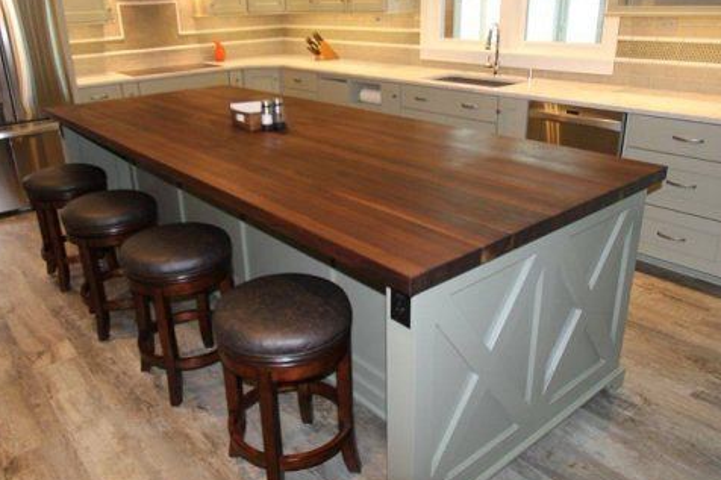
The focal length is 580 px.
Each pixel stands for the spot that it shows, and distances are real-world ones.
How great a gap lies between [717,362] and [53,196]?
10.4ft

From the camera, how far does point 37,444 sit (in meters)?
2.09

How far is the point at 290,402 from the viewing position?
2339mm

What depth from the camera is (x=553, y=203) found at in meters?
1.62

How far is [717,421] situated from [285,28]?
5.52 metres

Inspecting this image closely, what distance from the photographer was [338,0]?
5179 millimetres

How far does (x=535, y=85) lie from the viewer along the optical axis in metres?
3.88

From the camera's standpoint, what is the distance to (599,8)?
4103mm

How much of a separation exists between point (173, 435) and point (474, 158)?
1.48 metres

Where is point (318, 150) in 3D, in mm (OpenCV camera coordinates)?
(-163, -347, 2240)

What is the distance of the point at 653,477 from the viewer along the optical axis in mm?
1923

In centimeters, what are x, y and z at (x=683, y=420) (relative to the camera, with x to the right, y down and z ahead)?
(117, 65, 217)

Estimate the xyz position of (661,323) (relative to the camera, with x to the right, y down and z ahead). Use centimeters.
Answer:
(140, 39, 277)

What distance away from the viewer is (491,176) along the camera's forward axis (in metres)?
1.87

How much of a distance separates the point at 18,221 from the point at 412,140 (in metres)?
3.34

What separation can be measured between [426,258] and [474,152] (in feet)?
3.14

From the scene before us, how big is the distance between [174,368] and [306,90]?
11.8 feet

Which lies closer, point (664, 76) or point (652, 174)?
point (652, 174)

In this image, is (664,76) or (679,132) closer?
(679,132)

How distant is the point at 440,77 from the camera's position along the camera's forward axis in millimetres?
4406

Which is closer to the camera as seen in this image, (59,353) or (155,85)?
(59,353)

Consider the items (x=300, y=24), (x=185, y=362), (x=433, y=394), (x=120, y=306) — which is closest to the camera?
(x=433, y=394)

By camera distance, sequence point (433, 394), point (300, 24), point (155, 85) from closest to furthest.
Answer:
point (433, 394), point (155, 85), point (300, 24)
